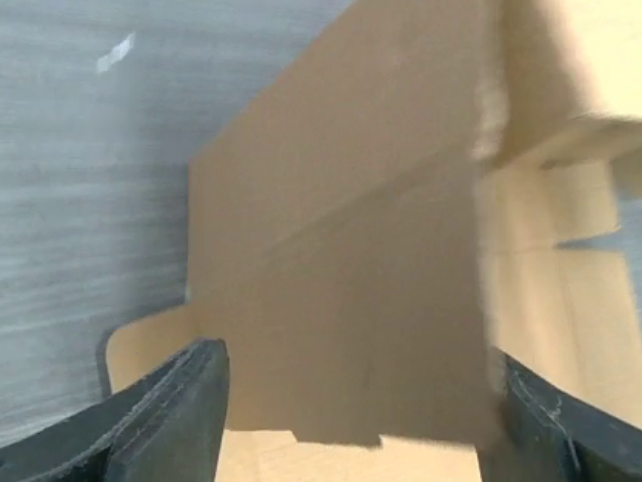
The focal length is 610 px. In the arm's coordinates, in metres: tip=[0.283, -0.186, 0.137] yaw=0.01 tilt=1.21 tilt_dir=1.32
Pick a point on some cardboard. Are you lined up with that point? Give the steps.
Cardboard: at (385, 210)
Spot straight below the gripper: (174, 390)
Gap right in the image ≈ 0.002 m
Gap up in the image ≈ 0.034 m
Image right, in the arm's axes = (cos(yaw), sin(yaw)) = (cos(0.01), sin(0.01)) = (1.000, 0.010)
Image up, in the arm's axes = (-sin(yaw), cos(yaw)) = (-0.010, 1.000)
Move = gap right × image right + gap up × image up = 0.002 × (1.000, 0.010) + 0.034 × (-0.010, 1.000) = (0.002, 0.034) m
Goal = tip + move = (0.283, -0.186) + (0.002, 0.034) = (0.285, -0.152) m
Distance to move = √(0.002² + 0.034²) = 0.034 m
Lined up (within 0.02 m)? 0.034 ≥ 0.02, so no
